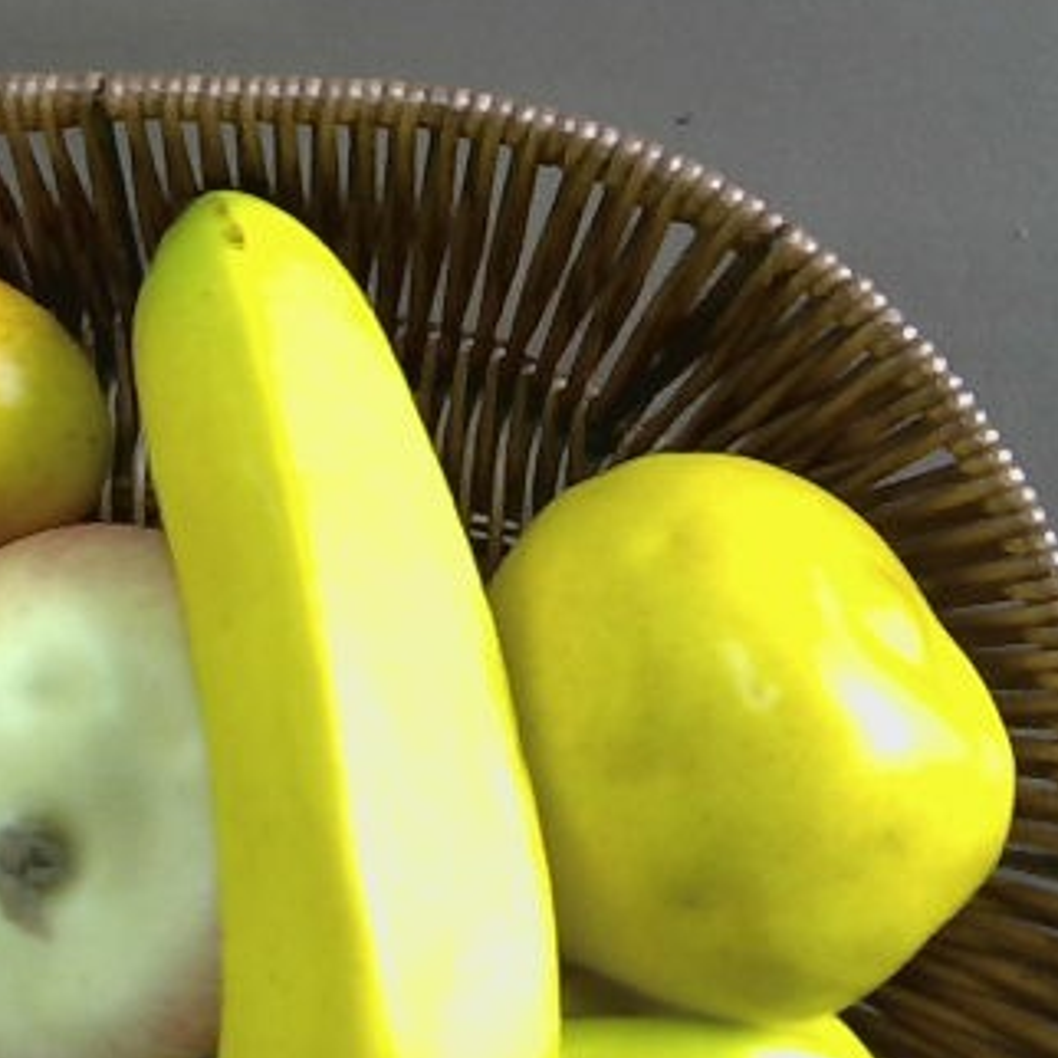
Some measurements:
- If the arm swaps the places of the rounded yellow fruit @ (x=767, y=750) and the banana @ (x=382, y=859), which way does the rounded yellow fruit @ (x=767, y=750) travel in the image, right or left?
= left
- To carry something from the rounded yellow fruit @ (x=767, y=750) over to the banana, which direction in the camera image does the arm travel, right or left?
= left
